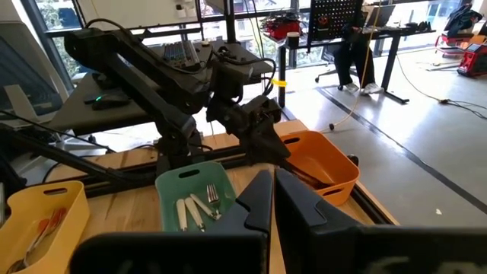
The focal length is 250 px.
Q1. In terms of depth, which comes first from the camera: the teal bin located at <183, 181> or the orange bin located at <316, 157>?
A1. teal bin

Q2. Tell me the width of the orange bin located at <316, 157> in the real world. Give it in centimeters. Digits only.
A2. 9.9

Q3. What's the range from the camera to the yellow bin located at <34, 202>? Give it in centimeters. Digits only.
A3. 51.6

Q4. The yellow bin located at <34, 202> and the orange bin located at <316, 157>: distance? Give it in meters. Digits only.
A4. 0.649

